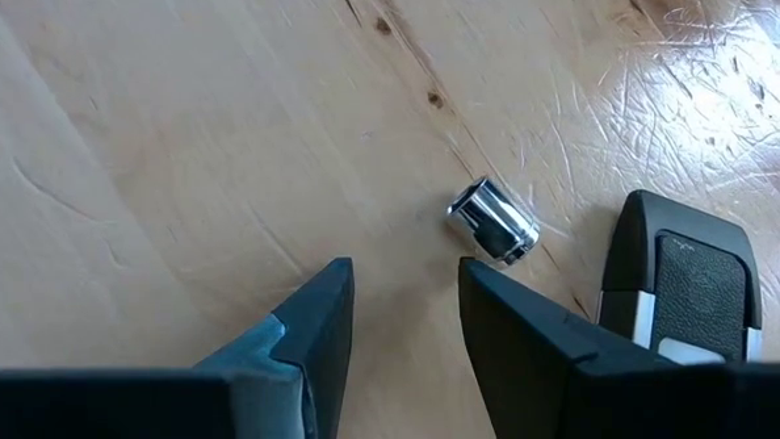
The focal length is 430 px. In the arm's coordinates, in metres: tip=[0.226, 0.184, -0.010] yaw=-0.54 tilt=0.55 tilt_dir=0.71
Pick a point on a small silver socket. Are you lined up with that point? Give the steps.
Small silver socket: pixel (494, 220)
Going straight down, the gripper lands at: (401, 277)
Error right in the image: about 0.024 m
Error up in the image: about 0.015 m
Image right, in the arm's axes = (cos(yaw), sin(yaw)) = (cos(-0.54), sin(-0.54)) = (0.858, -0.514)
Image up, in the arm's axes = (-sin(yaw), cos(yaw)) = (0.514, 0.858)
Move = error right * image right + error up * image up = 0.024 * (0.858, -0.514) + 0.015 * (0.514, 0.858) = (0.028, 0.001) m
Goal = tip + move = (0.226, 0.184) + (0.028, 0.001) = (0.254, 0.185) m
Length of the move = sqrt(0.028^2 + 0.001^2) = 0.028 m
Lined up (within 0.02 m)? 0.028 >= 0.02, so no
